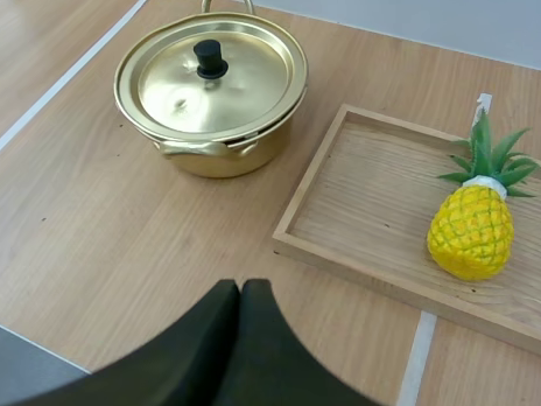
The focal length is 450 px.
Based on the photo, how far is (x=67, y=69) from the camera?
1.747 feet

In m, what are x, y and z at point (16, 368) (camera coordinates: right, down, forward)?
(-0.567, 0.369, 1.060)

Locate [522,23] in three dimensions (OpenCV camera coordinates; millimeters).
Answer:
(259, -183, 436)

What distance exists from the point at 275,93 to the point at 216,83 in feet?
0.17

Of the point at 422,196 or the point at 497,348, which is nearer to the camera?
the point at 497,348

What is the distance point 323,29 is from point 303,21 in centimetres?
3.0

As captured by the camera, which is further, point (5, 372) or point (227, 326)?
point (5, 372)

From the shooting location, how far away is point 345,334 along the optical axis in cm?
34.0

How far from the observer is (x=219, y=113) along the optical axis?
0.37 metres

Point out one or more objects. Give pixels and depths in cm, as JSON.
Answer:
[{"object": "shallow wooden tray", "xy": [303, 196], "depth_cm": 38.0}, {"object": "yellow pineapple", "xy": [470, 232], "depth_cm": 30.3}]

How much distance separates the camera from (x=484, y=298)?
0.34 meters

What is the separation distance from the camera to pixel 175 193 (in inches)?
16.68

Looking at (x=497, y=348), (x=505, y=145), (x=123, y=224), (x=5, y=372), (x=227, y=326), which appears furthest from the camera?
(x=5, y=372)

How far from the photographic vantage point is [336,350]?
335 mm

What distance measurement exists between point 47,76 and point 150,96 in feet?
0.70

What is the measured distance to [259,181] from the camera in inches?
16.61

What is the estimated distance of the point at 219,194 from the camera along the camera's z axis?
0.42 meters

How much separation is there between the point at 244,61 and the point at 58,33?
311 mm
